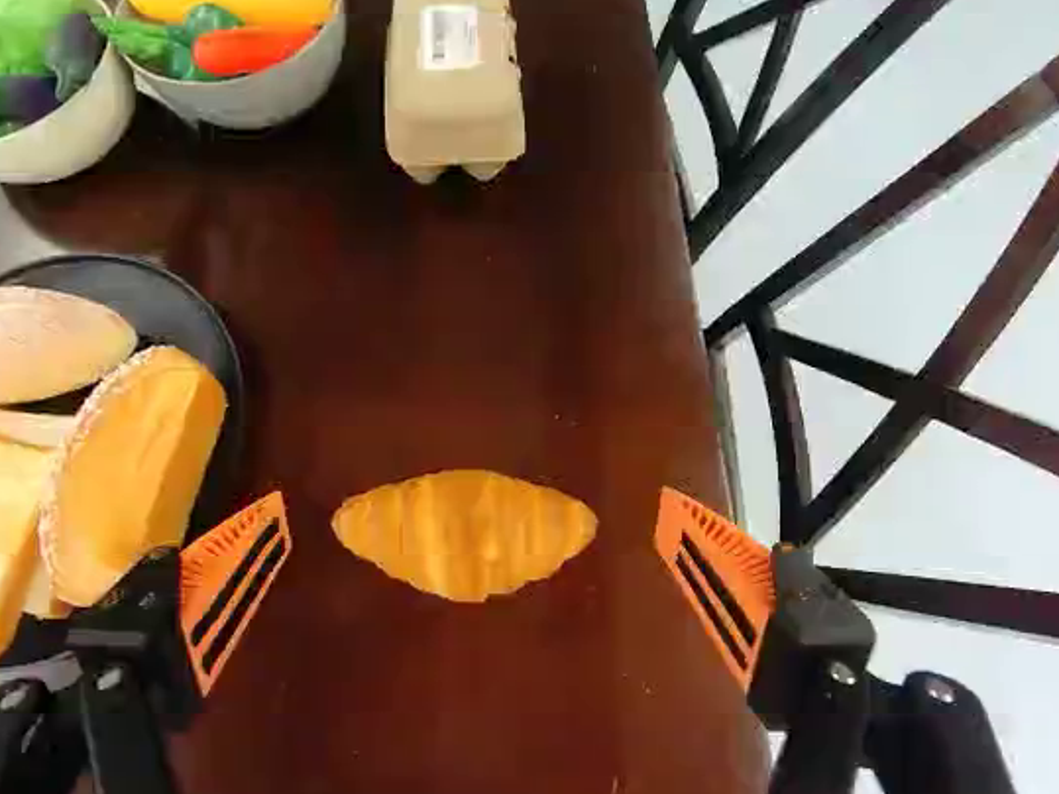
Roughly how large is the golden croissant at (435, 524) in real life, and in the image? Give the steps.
True size ~ 12.0 cm
Opposite edges: (349, 500), (562, 561)
Size in the image = sqrt((562 - 349)**2 + (561 - 500)**2) = 222 px
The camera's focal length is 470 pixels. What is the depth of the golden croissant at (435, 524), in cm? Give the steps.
Distance from the camera = focal length * true size / size in the image = 470 * 12.0 / 222 = 25.4 cm
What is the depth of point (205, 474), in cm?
28.7
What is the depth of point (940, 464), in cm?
97.2
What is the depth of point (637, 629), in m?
0.265
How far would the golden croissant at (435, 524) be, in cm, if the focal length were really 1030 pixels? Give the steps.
Distance from the camera = focal length * true size / size in the image = 1030 * 12.0 / 222 = 55.7 cm
